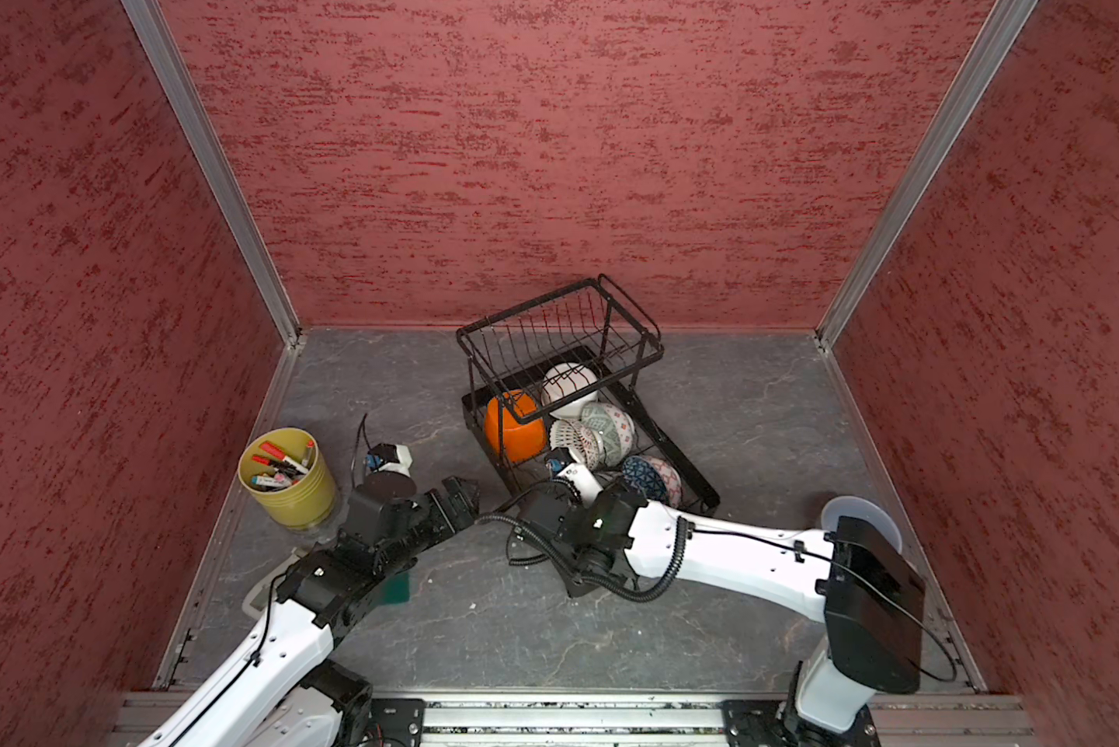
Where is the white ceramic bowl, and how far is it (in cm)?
(570, 386), 81.3 cm
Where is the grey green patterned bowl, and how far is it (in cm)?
(615, 430), 93.5 cm
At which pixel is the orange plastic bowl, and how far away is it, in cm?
(514, 428), 95.1 cm
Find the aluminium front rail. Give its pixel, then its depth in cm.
(607, 731), 76.2 cm
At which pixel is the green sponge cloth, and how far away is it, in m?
(397, 588), 0.879 m
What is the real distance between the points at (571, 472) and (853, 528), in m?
0.342
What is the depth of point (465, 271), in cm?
114.9
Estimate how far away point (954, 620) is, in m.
0.903
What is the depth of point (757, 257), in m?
1.125
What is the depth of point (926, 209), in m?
0.978
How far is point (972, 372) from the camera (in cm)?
86.8
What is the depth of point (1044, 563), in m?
0.747
